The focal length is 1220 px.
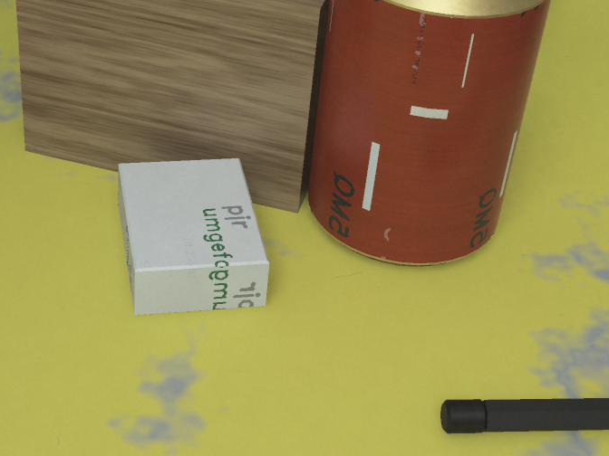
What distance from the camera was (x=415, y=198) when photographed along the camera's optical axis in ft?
1.390

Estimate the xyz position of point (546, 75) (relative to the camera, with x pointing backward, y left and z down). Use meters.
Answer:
(-0.568, -0.113, -0.071)

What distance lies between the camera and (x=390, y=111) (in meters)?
0.405

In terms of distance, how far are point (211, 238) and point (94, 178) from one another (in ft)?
0.255

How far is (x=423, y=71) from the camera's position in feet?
1.290

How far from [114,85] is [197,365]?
0.118 m

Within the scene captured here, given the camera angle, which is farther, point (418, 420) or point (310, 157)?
point (310, 157)

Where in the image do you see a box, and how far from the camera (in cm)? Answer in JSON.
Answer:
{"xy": [190, 236], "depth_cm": 41.7}

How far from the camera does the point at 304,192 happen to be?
1.550 feet

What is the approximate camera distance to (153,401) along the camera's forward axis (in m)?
0.384

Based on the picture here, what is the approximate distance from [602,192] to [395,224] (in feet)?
0.365

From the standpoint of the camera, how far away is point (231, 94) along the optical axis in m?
0.443

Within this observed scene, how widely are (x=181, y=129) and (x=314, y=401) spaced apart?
125mm

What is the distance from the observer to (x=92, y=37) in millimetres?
443

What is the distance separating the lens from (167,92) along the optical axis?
0.449 meters

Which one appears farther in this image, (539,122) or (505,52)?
(539,122)

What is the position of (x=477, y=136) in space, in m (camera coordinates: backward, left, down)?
(-0.412, -0.058, -0.031)

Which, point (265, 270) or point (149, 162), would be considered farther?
point (149, 162)
